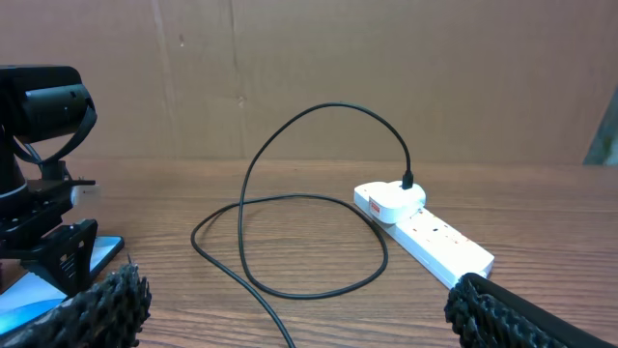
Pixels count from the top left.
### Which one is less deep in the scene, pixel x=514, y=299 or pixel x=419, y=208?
pixel x=514, y=299

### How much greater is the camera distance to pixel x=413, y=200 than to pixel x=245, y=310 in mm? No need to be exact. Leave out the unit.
83

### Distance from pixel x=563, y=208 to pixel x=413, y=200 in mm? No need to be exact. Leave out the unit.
257

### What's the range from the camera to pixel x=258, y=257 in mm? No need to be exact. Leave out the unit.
377

